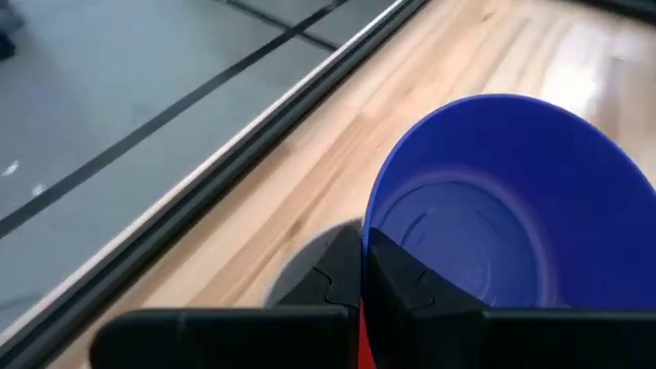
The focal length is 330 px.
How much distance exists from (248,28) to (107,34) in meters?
0.835

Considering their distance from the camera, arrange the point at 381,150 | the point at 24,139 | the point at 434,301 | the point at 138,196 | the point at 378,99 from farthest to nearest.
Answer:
1. the point at 24,139
2. the point at 138,196
3. the point at 378,99
4. the point at 381,150
5. the point at 434,301

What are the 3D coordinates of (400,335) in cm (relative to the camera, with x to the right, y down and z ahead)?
(1.3, 2.9, 6.4)

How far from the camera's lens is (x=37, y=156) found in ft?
4.564

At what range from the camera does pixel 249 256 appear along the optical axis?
0.253m

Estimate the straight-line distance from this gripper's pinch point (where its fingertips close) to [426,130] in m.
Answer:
0.047

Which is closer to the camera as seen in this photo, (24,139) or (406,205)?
(406,205)

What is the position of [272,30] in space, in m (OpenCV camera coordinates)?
(-0.377, -1.010, 2.121)

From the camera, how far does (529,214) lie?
5.59 inches

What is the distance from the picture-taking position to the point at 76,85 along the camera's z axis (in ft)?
5.483

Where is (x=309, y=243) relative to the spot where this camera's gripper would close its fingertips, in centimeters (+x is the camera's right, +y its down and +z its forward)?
(-2.4, 1.7, 10.7)

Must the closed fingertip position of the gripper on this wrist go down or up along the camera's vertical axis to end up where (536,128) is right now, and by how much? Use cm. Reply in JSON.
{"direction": "up", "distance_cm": 4.2}

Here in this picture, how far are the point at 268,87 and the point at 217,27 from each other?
0.720 metres

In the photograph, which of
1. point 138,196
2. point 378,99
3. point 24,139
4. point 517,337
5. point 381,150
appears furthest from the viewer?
point 24,139

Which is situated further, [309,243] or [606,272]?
[309,243]

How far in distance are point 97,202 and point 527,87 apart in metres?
1.475

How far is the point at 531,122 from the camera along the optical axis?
0.129 metres

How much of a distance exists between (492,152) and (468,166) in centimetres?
1.1

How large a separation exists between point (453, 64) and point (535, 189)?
0.340 m

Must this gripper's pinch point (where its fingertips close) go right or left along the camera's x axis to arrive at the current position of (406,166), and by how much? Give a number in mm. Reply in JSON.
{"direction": "right", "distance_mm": 19}

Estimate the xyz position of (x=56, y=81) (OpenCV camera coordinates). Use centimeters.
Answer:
(-140.0, -54.2, 167.7)

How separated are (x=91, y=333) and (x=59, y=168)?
151.6cm

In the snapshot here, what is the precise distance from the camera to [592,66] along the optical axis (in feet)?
1.462

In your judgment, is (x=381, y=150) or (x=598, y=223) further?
(x=381, y=150)

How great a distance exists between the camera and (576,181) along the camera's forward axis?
0.437ft

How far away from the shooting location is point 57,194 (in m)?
1.306

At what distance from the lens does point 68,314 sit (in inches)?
8.18
